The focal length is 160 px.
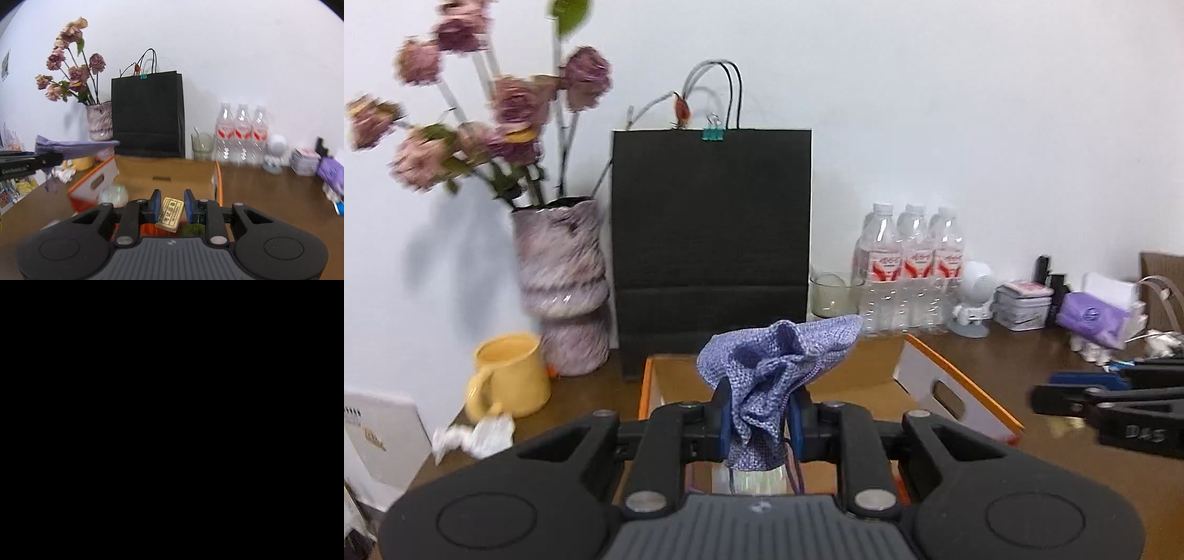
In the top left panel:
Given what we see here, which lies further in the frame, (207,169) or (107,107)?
(107,107)

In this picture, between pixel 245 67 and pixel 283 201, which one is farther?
pixel 245 67

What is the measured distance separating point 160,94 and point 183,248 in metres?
0.487

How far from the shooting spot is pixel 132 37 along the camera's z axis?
522 mm

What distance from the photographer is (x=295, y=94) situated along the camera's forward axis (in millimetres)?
437

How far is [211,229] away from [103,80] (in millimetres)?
758

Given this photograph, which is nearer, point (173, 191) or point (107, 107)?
point (173, 191)

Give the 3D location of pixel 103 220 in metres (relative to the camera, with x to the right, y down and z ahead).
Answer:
(-0.033, 0.032, 0.068)

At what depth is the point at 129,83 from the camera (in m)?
0.500

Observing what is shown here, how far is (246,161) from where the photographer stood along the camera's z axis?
1.854ft

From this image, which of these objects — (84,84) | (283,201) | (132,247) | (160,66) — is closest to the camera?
(132,247)

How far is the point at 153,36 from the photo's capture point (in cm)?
50.3

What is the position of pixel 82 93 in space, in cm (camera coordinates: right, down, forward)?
(-36.2, -24.9, 53.7)

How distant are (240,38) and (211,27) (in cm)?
11.5

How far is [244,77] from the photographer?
0.481m

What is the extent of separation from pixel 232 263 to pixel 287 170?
633mm

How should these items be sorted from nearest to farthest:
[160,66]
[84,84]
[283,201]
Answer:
[283,201] < [84,84] < [160,66]

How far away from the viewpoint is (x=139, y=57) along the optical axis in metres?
0.552

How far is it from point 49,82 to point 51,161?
0.611m

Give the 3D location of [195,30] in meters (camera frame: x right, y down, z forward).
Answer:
(0.087, -0.461, 0.456)

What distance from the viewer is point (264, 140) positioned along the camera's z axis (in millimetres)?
493

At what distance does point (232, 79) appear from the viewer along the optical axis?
49.8cm

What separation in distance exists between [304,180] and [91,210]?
627mm
